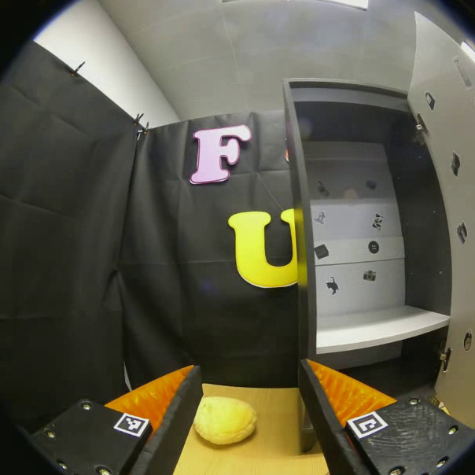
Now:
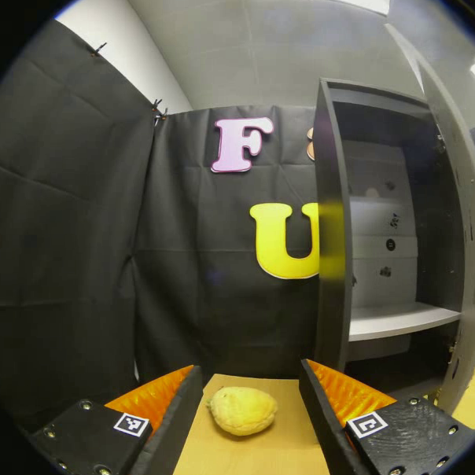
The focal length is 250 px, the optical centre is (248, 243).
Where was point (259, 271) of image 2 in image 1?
[239, 281]
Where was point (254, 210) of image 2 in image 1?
[233, 219]
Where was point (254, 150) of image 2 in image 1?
[231, 159]
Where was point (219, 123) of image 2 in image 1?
[197, 134]
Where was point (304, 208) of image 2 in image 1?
[283, 215]
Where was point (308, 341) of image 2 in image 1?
[292, 350]
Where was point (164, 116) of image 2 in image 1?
[146, 131]
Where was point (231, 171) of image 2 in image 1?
[209, 182]
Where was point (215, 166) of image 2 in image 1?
[193, 177]
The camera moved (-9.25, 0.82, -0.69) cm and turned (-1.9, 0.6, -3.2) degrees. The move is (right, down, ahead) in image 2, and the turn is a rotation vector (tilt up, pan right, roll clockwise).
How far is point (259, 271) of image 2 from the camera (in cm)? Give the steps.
Match in image 1: (239, 281)
Lens distortion: too large to triangulate
Estimated depth ≈ 97.0 cm
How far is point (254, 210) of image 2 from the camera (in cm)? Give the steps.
Match in image 1: (233, 219)
Lens distortion: too large to triangulate
Estimated depth ≈ 101.9 cm
